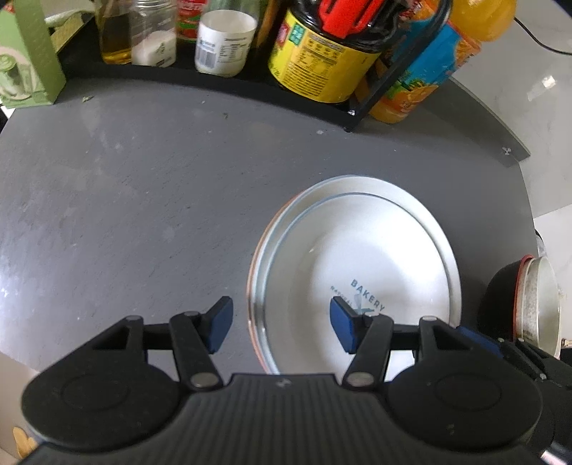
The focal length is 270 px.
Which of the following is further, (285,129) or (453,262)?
(285,129)

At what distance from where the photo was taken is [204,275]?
20.0 centimetres

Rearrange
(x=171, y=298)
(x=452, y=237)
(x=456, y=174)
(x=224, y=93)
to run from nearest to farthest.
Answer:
(x=171, y=298)
(x=224, y=93)
(x=452, y=237)
(x=456, y=174)

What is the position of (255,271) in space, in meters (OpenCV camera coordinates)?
(-0.018, 0.021, 0.167)

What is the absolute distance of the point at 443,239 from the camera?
21.1cm

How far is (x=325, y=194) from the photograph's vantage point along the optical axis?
0.632 ft

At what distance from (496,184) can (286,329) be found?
0.506 m

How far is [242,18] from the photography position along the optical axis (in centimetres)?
18.4

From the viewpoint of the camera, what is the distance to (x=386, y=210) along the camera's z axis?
0.210 meters

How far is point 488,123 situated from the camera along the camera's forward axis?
0.418 metres

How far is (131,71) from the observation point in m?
0.204

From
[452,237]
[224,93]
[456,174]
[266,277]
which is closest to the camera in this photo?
[266,277]

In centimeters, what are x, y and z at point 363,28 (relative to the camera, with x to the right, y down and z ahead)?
(6.8, -18.0, 16.6)

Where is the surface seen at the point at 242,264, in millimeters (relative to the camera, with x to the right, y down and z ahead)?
(-33, 21, 211)

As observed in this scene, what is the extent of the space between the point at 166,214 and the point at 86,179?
8.8 cm

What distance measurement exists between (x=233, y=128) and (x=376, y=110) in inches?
7.10

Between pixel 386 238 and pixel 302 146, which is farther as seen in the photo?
pixel 302 146

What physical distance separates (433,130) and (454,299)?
0.290 metres

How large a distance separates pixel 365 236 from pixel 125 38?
12.28 inches

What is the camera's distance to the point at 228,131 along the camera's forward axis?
236mm

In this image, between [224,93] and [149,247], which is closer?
[149,247]

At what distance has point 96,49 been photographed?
19.5cm

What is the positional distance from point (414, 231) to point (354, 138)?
136 millimetres
